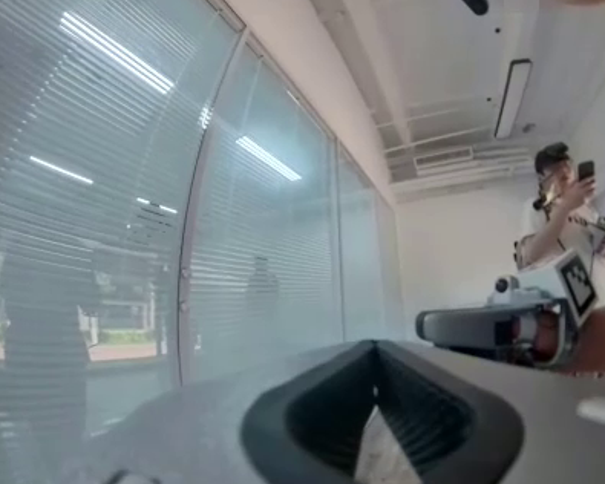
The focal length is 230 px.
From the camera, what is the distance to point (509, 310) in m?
0.134

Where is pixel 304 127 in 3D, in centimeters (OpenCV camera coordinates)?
(-1.2, -72.6, 139.1)

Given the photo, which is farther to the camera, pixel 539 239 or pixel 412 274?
pixel 412 274

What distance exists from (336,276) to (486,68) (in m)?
2.863

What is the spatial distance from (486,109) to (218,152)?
3446 mm

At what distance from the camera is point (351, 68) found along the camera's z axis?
7.348ft

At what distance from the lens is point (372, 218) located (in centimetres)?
238.5

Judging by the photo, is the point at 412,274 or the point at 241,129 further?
the point at 412,274

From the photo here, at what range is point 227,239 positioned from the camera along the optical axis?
0.843 metres

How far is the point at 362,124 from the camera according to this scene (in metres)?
2.530

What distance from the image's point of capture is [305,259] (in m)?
1.238

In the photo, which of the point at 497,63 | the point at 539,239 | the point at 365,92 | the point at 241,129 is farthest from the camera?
the point at 365,92

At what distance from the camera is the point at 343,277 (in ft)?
5.191

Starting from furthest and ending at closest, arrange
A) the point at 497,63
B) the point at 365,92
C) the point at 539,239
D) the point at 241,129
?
the point at 365,92
the point at 497,63
the point at 241,129
the point at 539,239

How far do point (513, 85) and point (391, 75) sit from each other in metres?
1.341

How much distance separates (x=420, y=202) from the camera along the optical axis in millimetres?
3441

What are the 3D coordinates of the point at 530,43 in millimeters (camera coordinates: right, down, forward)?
(2085, -1984, 1072)

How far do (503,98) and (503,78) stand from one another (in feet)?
2.191

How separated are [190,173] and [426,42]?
2.554 metres

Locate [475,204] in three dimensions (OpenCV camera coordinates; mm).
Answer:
(2654, -579, 2897)

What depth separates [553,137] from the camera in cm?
199.6

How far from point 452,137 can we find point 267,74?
10.271ft

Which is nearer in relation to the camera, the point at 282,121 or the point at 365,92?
the point at 282,121
